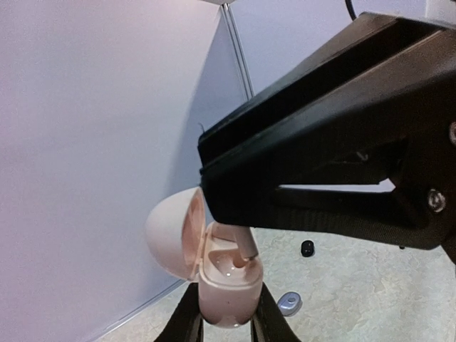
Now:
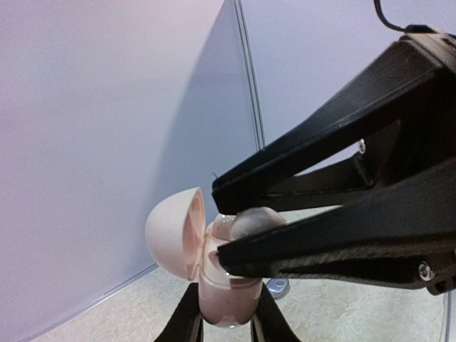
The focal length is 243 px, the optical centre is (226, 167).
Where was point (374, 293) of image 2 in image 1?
[386, 302]
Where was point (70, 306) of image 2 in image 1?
[86, 333]
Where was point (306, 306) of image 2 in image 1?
[318, 320]
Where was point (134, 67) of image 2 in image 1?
[135, 97]
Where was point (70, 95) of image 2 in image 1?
[75, 129]
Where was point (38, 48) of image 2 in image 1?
[41, 84]
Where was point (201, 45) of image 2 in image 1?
[199, 71]
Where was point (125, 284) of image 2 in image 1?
[140, 309]
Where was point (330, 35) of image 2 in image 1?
hidden
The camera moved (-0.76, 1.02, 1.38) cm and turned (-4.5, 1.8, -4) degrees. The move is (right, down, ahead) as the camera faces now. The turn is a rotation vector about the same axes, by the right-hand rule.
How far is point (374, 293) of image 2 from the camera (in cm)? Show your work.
Match in image 1: (386, 302)
Lens distortion: too large to triangulate
Depth by eye ≈ 40.3 cm
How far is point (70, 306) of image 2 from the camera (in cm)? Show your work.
Match in image 1: (86, 333)
Lens distortion: too large to triangulate
Depth by eye ≈ 47.9 cm
